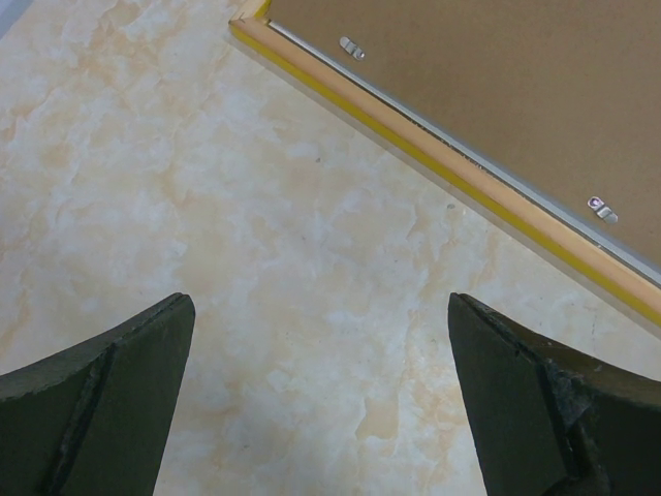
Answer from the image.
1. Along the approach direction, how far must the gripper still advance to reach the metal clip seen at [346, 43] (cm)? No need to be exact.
26
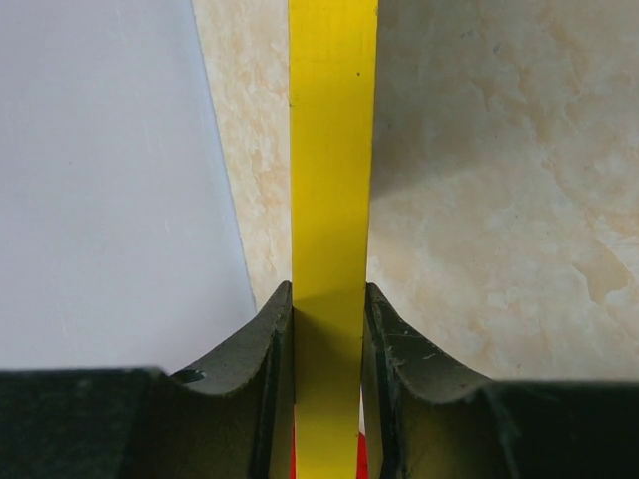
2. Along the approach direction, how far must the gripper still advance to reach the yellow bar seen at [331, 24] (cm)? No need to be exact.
2
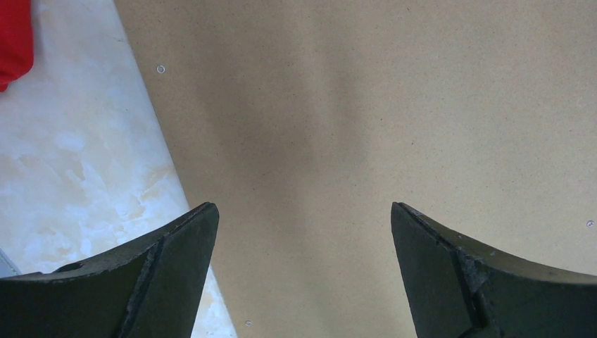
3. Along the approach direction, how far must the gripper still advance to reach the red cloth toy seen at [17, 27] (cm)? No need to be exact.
7
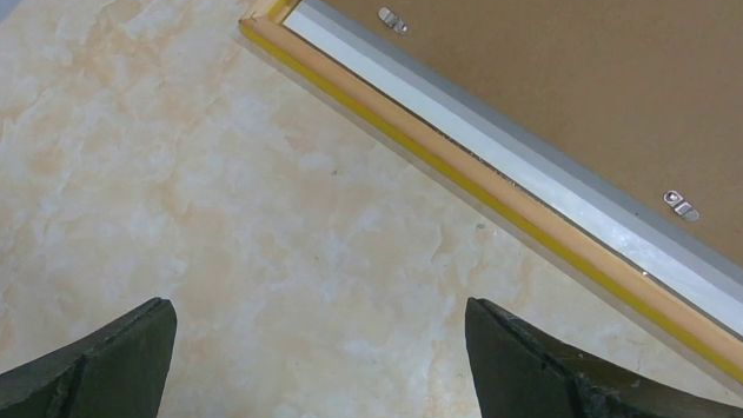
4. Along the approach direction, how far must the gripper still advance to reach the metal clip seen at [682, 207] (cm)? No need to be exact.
14
